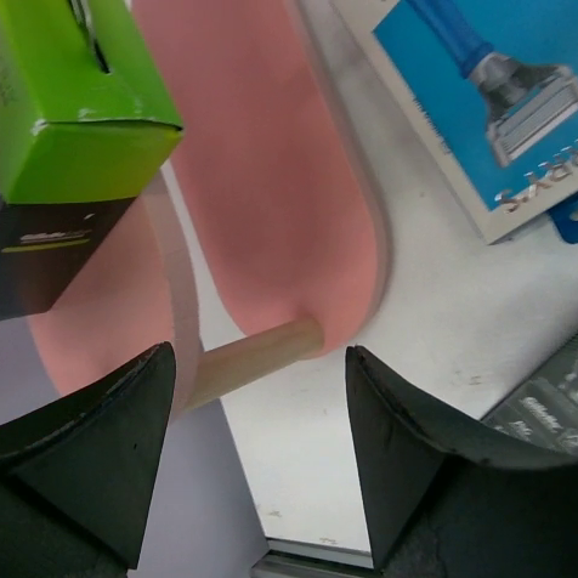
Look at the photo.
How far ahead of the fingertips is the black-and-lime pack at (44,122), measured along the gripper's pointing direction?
About 4.8 cm.

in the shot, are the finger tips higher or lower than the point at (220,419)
Higher.

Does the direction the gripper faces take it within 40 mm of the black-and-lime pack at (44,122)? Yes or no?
No

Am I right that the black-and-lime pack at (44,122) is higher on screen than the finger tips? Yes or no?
Yes.

